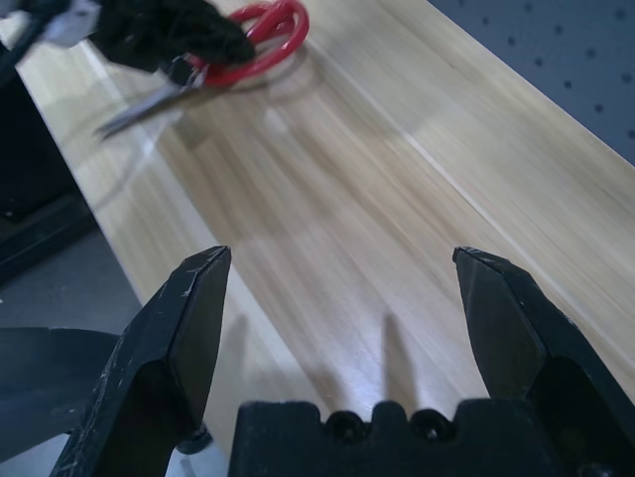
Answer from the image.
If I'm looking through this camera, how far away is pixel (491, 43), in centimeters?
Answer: 27.7 cm
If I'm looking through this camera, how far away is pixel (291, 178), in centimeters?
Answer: 24.2 cm
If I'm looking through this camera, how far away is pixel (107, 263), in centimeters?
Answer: 85.6 cm
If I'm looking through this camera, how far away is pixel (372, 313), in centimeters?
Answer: 20.5 cm
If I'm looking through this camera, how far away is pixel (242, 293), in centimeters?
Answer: 21.1 cm
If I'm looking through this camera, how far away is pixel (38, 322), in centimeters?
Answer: 80.9 cm
